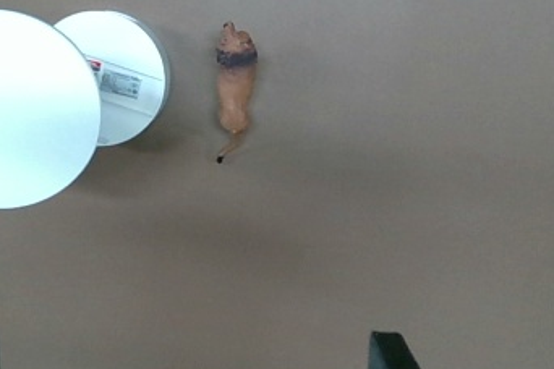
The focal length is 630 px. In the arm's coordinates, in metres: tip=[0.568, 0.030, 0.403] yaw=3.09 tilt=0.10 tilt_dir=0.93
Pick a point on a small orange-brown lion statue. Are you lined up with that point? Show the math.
Small orange-brown lion statue: at (237, 52)
Where the gripper would land: (238, 103)
Gap right in the picture ≈ 0.001 m
Gap up in the picture ≈ 0.048 m
Picture right, in the arm's axes = (cos(yaw), sin(yaw)) = (cos(3.09), sin(3.09)) = (-0.999, 0.052)
Picture up, in the arm's axes = (-sin(yaw), cos(yaw)) = (-0.052, -0.999)
Move = gap right · picture right + gap up · picture up = 0.001 · (-0.999, 0.052) + 0.048 · (-0.052, -0.999) = (-0.003, -0.048) m
New position = tip + move = (0.568, 0.030) + (-0.003, -0.048) = (0.565, -0.018) m
Length of the move = √((-0.003)² + (-0.048)²) = 0.048 m
Lined up (within 0.02 m)? 0.048 ≥ 0.02, so no
